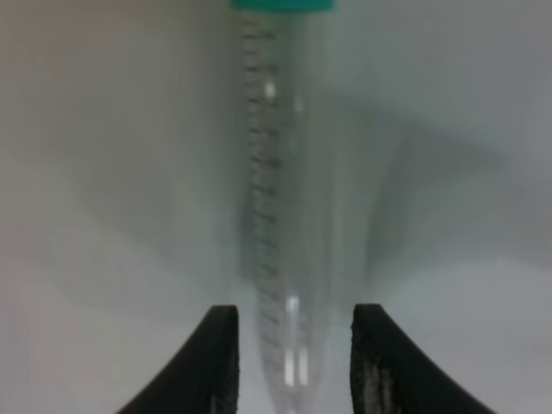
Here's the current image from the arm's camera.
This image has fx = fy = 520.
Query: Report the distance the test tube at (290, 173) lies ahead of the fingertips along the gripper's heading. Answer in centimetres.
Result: 2.1 centimetres
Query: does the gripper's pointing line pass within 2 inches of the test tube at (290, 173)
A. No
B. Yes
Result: B.
